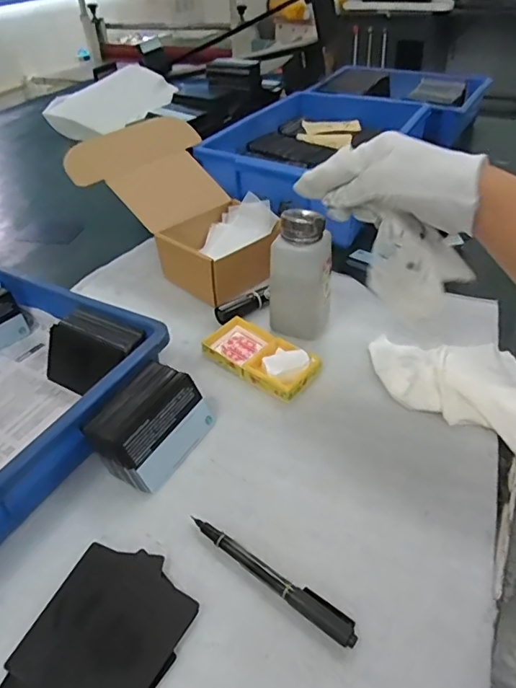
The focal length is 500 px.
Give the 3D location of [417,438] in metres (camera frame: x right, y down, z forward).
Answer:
(0.131, 0.078, 0.413)

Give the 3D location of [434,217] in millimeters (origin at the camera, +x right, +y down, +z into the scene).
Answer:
(134, -96, 381)

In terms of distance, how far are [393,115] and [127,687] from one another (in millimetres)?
852

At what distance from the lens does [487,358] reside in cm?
48.3

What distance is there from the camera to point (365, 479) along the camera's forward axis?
385 mm

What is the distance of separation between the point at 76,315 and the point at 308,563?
300 mm

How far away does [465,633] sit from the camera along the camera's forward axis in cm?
30.5

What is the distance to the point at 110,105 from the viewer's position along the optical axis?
98.9 centimetres

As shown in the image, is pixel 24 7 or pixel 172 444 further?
pixel 24 7

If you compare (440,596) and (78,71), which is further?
(78,71)

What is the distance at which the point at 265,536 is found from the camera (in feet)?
1.16

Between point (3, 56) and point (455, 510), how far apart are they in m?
2.23

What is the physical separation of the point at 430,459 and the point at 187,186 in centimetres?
44.0

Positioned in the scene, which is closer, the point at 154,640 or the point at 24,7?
the point at 154,640

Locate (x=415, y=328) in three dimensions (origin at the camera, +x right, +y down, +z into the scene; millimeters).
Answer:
(159, -16, 508)

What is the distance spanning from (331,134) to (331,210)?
45.4cm

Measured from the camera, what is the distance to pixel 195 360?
50.1 cm

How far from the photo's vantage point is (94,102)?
98.2 centimetres

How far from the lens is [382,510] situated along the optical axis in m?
0.37

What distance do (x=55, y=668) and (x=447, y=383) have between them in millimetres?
346

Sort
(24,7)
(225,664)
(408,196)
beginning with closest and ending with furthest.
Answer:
(225,664) → (408,196) → (24,7)

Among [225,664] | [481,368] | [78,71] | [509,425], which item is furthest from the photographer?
[78,71]

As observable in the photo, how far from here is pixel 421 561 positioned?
13.29 inches
